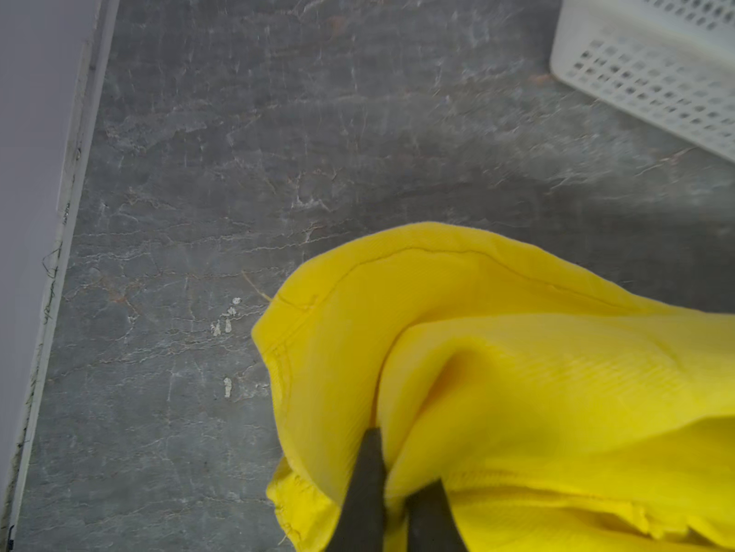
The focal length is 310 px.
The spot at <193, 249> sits 28.6 cm from the camera.
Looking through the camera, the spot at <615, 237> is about 24.4 cm away.
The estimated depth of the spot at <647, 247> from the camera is 24.1 cm.
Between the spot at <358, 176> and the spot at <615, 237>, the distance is 22.2 cm.
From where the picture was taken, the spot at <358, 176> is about 27.4 cm away.
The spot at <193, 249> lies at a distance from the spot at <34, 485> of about 23.1 cm.
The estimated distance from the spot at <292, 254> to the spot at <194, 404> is 14.6 cm.
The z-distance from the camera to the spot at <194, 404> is 27.5 cm.
